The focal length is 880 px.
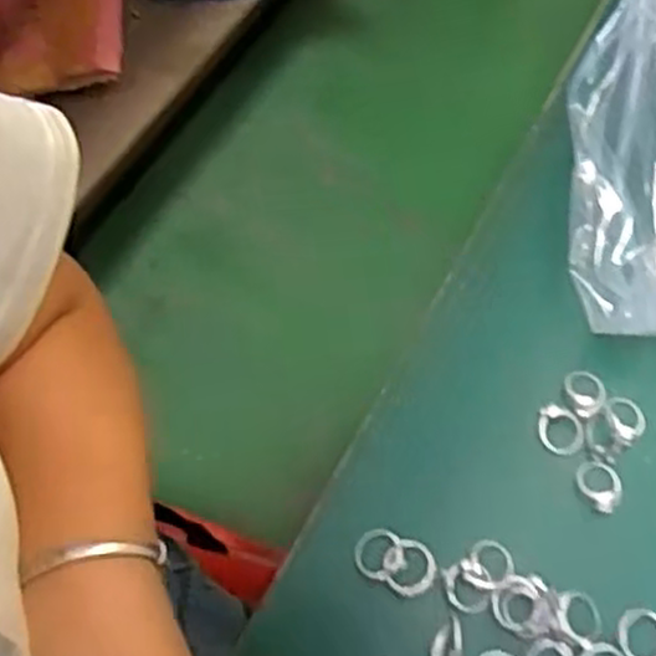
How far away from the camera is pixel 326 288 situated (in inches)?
51.13

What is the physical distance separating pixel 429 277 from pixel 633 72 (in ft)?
2.845

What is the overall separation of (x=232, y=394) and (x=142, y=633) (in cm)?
88.4

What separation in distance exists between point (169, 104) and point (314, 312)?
1.185 ft

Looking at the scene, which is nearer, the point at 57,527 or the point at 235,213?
the point at 57,527

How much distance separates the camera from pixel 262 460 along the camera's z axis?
3.806ft

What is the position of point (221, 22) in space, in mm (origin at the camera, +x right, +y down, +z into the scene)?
(-146, -417, 1164)

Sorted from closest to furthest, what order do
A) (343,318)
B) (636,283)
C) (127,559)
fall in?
1. (127,559)
2. (636,283)
3. (343,318)

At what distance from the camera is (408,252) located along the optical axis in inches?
51.67

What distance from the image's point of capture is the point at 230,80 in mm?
1305

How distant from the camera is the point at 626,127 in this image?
429mm

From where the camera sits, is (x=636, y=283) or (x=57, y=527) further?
(x=636, y=283)

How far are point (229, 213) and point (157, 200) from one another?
107 mm

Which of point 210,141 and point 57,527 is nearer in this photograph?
point 57,527

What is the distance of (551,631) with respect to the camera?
1.273 feet

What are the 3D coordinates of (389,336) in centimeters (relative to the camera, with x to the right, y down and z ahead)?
(8.9, 0.7, 126.7)

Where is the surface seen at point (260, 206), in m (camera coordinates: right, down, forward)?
(-0.101, -0.186, 1.322)

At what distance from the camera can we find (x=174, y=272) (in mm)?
1275

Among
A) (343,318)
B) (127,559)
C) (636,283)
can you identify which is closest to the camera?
(127,559)

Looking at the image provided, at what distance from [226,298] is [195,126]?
0.260 meters

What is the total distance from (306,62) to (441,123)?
0.237 m

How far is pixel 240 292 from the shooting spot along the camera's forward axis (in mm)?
1289

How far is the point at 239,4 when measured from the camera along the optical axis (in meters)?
1.156
